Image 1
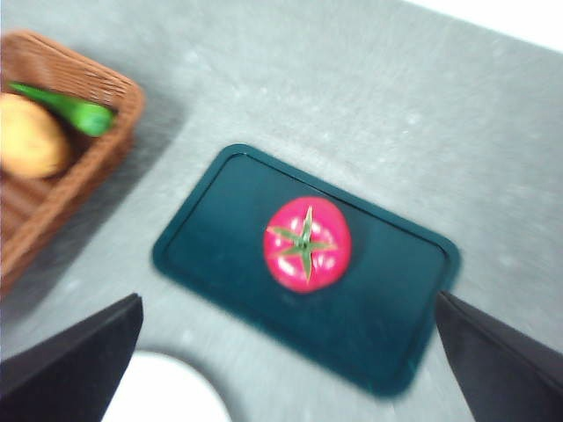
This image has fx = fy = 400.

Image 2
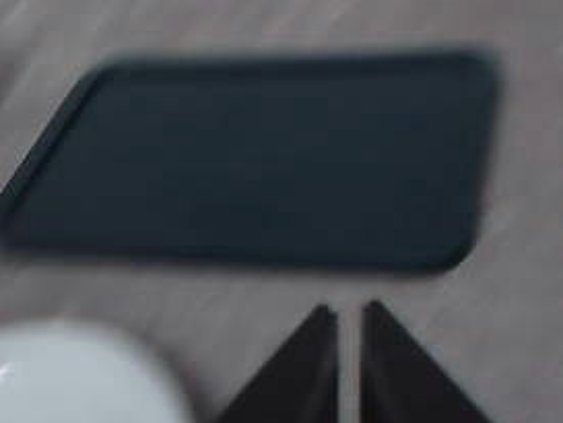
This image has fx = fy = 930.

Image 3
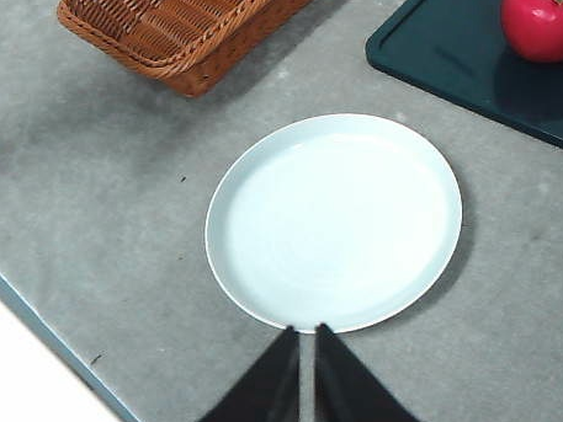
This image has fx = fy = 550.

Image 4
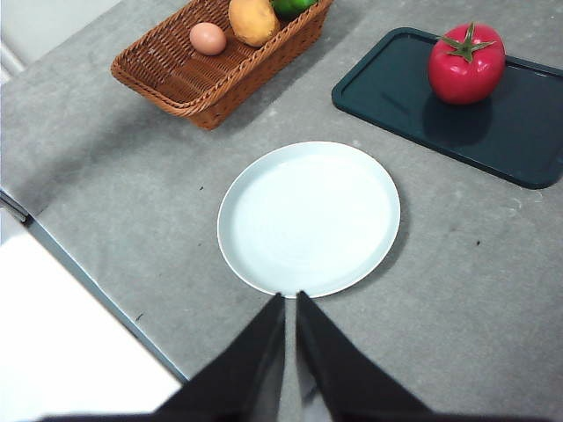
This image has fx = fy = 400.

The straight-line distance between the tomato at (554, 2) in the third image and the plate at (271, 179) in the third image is 24.2 cm.
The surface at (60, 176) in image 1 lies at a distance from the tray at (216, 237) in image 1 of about 17.6 cm.
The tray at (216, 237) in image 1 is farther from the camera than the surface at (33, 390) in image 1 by 31.3 cm.
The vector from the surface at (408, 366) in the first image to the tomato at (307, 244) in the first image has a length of 14.1 cm.
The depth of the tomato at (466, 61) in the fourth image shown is 39.7 cm.
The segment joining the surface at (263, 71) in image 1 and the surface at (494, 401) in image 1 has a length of 43.8 cm.
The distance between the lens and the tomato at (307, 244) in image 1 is 31.4 cm.
